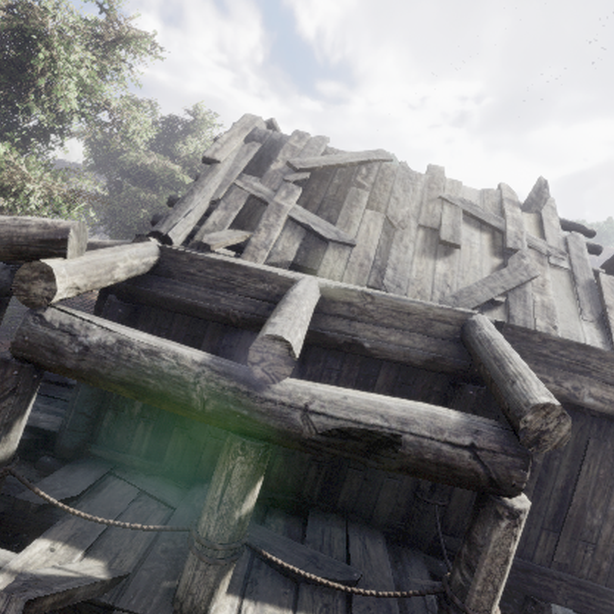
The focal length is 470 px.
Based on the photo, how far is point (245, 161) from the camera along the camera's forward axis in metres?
9.06

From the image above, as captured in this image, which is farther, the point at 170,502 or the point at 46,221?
the point at 170,502

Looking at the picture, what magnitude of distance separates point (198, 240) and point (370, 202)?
11.2 ft

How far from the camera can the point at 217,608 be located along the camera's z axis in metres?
4.19

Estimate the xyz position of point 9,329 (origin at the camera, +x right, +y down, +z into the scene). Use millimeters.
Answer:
(-12839, 940, 20151)

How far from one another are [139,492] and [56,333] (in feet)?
8.87

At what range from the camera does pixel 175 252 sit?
6283 mm

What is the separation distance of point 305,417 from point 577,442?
416cm

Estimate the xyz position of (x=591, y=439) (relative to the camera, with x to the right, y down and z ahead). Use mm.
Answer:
(3620, 1688, 6033)

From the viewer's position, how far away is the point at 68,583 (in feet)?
12.4

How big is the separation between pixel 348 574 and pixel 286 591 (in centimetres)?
70

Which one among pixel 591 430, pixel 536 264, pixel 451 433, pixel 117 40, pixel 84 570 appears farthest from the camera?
pixel 117 40

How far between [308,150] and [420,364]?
5.59m

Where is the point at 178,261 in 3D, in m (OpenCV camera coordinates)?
(-1.72, -0.61, 6.29)

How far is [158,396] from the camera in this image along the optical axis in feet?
13.2

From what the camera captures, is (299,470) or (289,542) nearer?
(289,542)

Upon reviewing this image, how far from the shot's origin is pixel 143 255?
19.3 ft

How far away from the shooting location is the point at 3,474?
4279 mm

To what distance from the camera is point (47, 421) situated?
273 inches

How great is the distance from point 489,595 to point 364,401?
74.2 inches

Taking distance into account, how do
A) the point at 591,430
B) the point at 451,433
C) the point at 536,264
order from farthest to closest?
the point at 536,264 > the point at 591,430 > the point at 451,433

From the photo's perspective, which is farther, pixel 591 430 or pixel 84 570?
pixel 591 430

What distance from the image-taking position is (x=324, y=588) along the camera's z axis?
4.87 metres
